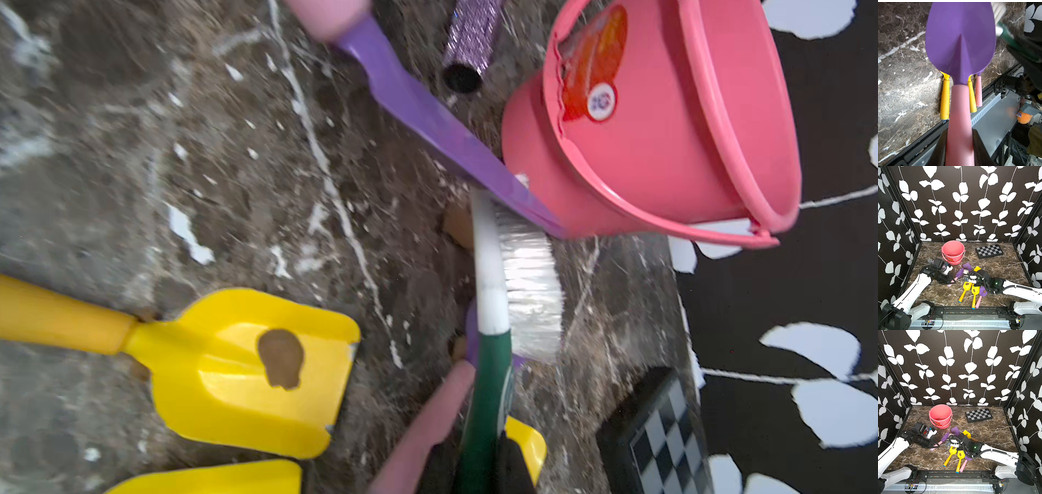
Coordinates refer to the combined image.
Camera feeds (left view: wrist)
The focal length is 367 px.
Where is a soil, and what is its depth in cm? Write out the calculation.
Position in the image: (280, 357)
Opposite edges: (272, 329), (293, 388)
Size in the image = sqrt((293 - 272)^2 + (388 - 329)^2) = 63 px
Physical size: about 3.2 cm
Depth = focal length * physical size / size in the image = 367 * 3.2 / 63 = 18.6 cm
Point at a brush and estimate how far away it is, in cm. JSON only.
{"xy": [531, 286], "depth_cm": 12.1}
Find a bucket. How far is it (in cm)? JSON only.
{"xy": [646, 139], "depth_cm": 23.5}
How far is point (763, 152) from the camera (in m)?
0.314
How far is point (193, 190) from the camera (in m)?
0.194
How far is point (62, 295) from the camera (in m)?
0.149
